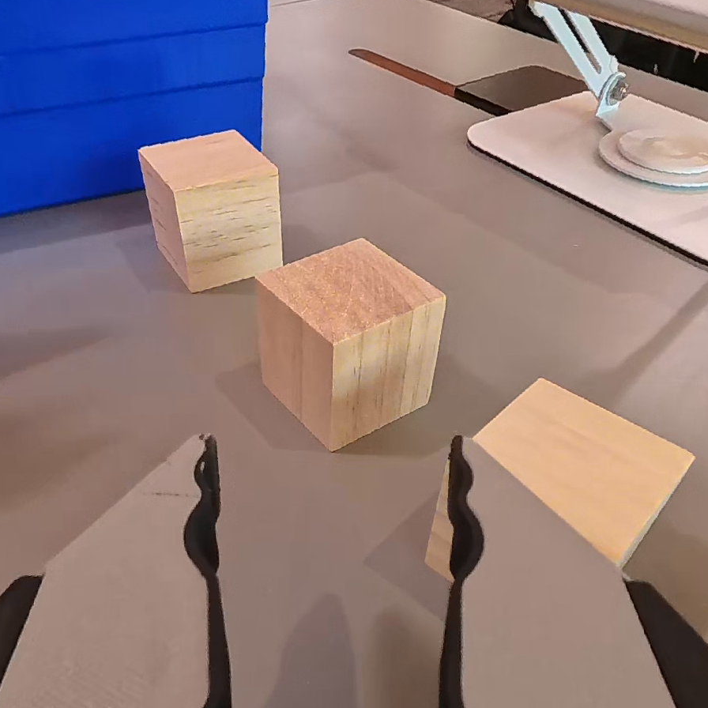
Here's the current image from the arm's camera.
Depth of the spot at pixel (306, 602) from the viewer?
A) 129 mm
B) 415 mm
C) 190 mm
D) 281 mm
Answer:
C
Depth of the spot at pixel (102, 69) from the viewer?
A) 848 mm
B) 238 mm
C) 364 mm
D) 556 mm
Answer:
C
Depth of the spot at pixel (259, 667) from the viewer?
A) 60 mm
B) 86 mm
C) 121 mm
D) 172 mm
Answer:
D
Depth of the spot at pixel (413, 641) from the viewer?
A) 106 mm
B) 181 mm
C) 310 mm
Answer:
B
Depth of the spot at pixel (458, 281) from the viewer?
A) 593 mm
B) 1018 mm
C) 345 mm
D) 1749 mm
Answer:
C
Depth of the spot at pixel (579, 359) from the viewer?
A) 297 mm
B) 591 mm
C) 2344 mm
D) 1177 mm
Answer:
A
